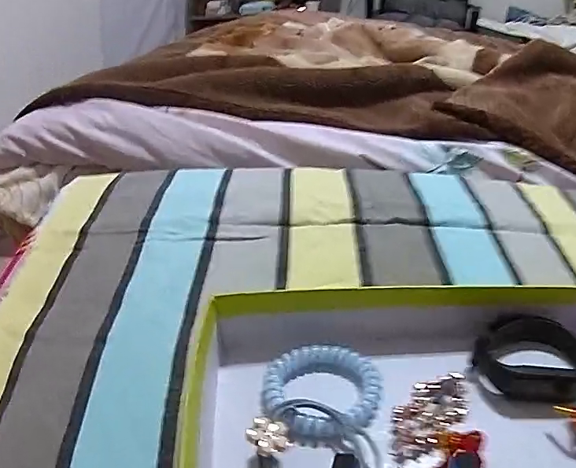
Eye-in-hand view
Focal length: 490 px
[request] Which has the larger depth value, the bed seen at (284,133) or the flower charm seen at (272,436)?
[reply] the bed
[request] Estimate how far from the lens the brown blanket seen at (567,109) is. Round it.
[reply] 64 cm
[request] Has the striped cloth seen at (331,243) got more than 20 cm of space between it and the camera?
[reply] yes
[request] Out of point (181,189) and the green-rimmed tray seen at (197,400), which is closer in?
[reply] the green-rimmed tray seen at (197,400)
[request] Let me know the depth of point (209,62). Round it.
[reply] 78 cm
